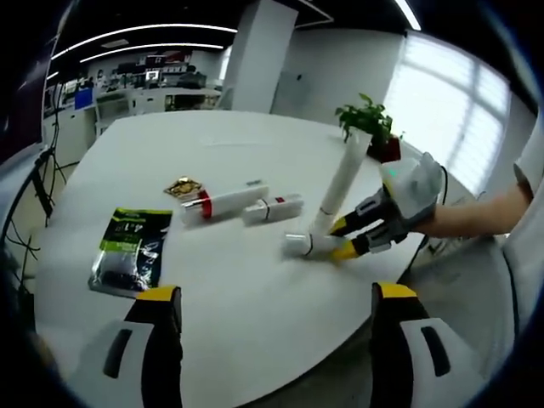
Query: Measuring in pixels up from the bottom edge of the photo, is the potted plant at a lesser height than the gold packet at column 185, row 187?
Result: no
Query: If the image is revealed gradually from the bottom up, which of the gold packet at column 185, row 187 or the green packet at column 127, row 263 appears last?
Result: the gold packet
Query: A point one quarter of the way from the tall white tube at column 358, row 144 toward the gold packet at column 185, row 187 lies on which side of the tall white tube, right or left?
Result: left
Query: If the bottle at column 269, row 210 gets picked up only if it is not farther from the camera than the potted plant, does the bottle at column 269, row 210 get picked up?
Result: yes
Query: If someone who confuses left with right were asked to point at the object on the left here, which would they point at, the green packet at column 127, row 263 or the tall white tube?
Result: the tall white tube
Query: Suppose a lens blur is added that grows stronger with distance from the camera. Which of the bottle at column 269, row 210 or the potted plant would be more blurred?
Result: the potted plant
